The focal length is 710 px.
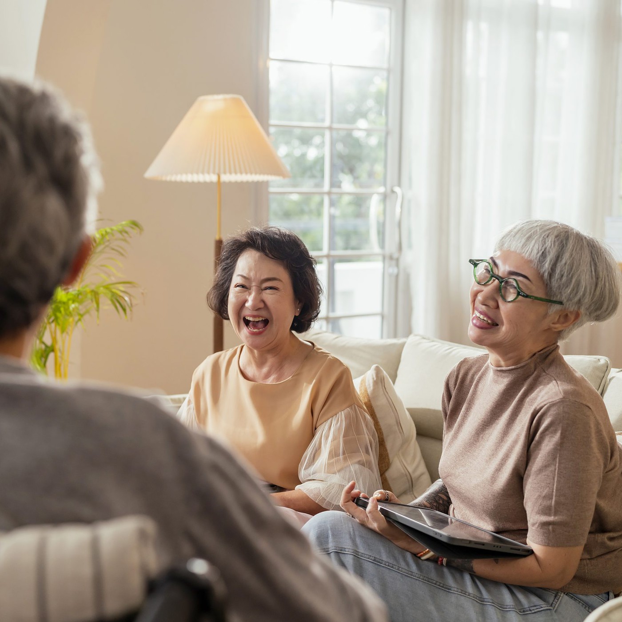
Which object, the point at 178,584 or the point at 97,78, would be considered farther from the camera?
the point at 97,78

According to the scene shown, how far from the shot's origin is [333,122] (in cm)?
377

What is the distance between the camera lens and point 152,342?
131 inches

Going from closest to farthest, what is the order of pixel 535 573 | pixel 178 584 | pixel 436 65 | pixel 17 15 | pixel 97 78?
pixel 178 584 < pixel 535 573 < pixel 17 15 < pixel 97 78 < pixel 436 65

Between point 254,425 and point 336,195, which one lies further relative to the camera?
point 336,195

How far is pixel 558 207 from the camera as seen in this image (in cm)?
409

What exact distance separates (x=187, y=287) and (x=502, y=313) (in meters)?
2.15

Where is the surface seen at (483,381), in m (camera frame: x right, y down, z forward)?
(0.38, 0.16, 1.58)

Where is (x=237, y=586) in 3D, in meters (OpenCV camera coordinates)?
(-0.06, 0.23, 0.60)

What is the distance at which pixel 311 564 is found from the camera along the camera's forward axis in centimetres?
65

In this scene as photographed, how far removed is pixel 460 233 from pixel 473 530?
2666mm

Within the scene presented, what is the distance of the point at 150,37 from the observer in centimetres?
316

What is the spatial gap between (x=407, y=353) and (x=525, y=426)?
1.23 metres

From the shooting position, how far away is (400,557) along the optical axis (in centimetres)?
147

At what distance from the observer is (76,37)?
276cm

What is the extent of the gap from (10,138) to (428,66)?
11.1 ft

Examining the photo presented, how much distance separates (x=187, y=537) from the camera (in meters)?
0.58

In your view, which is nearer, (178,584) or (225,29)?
(178,584)

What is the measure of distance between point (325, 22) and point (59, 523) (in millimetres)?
3547

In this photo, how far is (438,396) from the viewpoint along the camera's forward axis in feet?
7.63

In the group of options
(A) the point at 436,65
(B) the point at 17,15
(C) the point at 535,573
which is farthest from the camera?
(A) the point at 436,65

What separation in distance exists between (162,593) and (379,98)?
368cm

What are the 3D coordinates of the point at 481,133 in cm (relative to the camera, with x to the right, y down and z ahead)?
(93, -97, 385)
